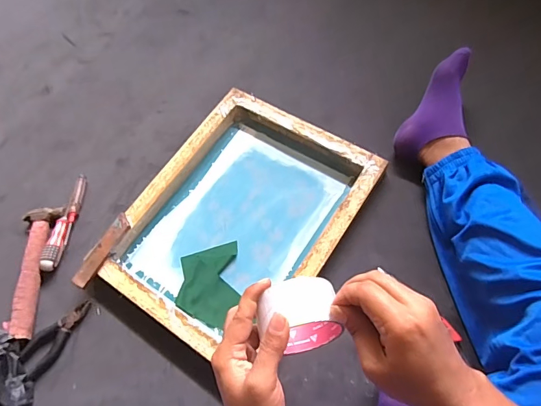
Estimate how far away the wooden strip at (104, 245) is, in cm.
76.4
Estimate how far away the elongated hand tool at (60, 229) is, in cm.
82.9
